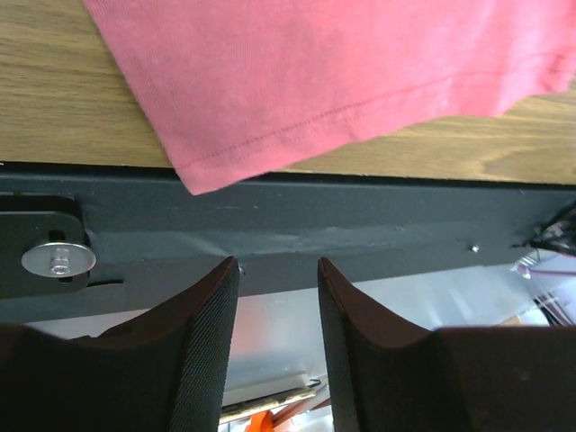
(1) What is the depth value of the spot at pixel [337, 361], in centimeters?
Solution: 8.0 cm
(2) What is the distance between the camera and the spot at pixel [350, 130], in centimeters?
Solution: 16.2 cm
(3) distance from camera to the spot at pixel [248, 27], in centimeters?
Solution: 11.2 cm
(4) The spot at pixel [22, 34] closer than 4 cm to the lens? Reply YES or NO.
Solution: NO
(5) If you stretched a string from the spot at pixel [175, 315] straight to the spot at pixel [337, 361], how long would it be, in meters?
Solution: 0.040 m
